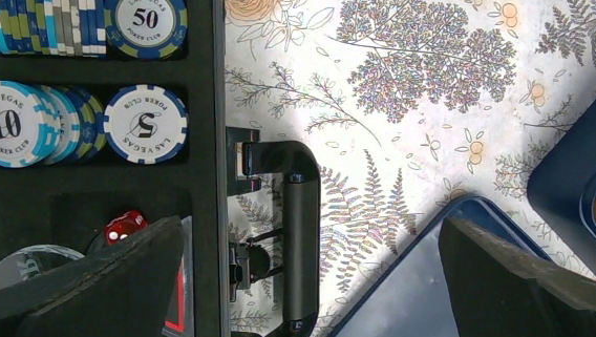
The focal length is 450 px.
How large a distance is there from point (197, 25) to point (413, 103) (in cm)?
15.1

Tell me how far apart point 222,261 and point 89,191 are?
0.07 m

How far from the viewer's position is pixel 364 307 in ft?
1.03

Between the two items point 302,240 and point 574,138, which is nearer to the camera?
point 302,240

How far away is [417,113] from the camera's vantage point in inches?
11.93

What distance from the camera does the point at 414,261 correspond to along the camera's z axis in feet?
1.04

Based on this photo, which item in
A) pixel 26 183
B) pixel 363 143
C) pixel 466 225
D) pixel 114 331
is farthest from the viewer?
pixel 363 143

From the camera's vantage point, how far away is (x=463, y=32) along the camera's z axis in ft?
0.98

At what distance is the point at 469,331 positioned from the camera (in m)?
0.12

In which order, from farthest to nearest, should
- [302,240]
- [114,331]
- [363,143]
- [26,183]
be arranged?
[363,143]
[302,240]
[26,183]
[114,331]

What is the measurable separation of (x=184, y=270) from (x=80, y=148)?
81 millimetres

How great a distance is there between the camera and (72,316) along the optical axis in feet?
0.28

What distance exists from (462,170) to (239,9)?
18.4 centimetres

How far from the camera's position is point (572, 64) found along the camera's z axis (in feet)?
1.04

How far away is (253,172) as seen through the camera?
0.25 m

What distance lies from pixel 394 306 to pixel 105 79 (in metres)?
0.24

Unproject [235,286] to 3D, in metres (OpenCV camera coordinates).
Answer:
(-0.034, 0.064, 0.246)

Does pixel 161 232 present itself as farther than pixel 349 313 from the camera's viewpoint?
No

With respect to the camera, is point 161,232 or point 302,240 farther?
point 302,240

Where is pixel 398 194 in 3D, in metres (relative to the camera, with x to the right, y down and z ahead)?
(0.070, 0.018, 0.309)

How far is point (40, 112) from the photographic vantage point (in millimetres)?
208

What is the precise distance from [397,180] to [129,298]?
8.96 inches

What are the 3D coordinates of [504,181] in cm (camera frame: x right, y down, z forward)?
(15.0, 0.9, 32.0)
